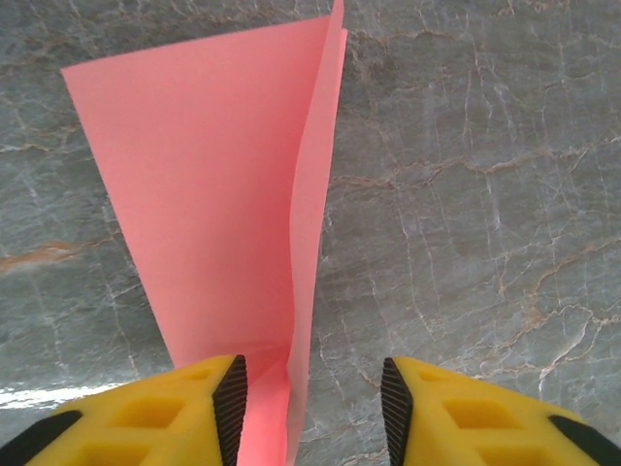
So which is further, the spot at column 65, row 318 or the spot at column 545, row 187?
the spot at column 545, row 187
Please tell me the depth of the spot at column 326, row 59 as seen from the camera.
131 mm
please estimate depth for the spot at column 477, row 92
155 mm
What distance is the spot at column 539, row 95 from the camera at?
165 mm
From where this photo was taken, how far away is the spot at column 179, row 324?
125 mm
